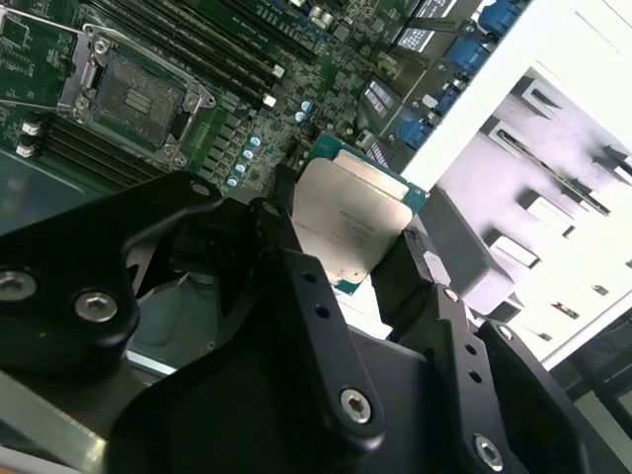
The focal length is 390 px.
> How far does pixel x=180, y=260 lie from the point of view of this shot? Roughly is fine. Use a full sentence.
The estimated depth of pixel x=180, y=260 from the camera is 100 millimeters.
> Seen from the camera, which is farther off, pixel x=247, y=371 or pixel x=342, y=197? Use a full sentence.
Comparing how far pixel x=247, y=371 and pixel x=342, y=197 are from the camera, the farther is pixel x=342, y=197.
> Estimate the distance between the camera and pixel x=69, y=228. Roughly is fine. Use a full sentence.
Looking through the camera, pixel x=69, y=228 is about 72 millimeters away.
> How far from the camera would you say pixel x=444, y=286 is? Roughly is fine. Use a full sentence.
Pixel x=444, y=286 appears at a camera distance of 122 millimeters.
